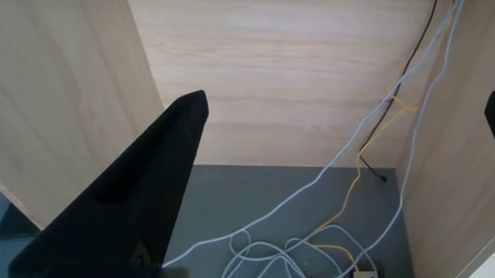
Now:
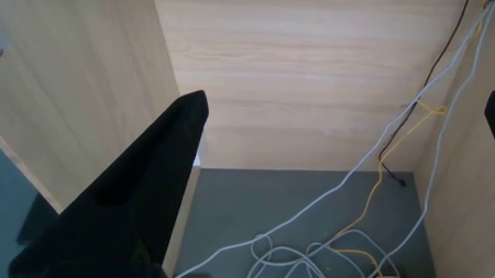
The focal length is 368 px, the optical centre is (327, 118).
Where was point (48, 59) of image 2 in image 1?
[2, 50]
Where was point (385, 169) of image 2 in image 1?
[365, 165]
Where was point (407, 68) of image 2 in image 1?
[382, 64]
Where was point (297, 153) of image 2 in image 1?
[277, 149]
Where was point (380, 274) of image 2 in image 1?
[356, 269]
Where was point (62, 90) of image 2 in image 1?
[18, 81]
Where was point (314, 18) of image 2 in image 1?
[286, 13]
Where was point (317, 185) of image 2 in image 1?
[295, 180]
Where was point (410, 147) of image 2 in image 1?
[390, 143]
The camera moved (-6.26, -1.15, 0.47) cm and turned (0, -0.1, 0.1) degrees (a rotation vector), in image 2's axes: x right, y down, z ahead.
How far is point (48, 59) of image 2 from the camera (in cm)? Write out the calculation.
Same point in image 1: (2, 50)
Lens distortion: too large to triangulate
Estimated depth ≈ 45.8 cm
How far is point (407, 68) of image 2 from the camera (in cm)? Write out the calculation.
Same point in image 1: (382, 64)
Lens distortion: small
Corrected for the turn = (382, 64) rotated by (0, 0.1, -0.1) degrees = (383, 64)
Shift in x = 383 - 407 = -24 px
Pixels from centre = 383 - 327 = 56 px
Depth = (focal length · move right - pixels from centre · move ahead) / shift = (368 · (-6.26) - 56 · 0.47) / (-24) = (-2303.68 - 26.32) / (-24) = -2330 / (-24) = 97.1 cm
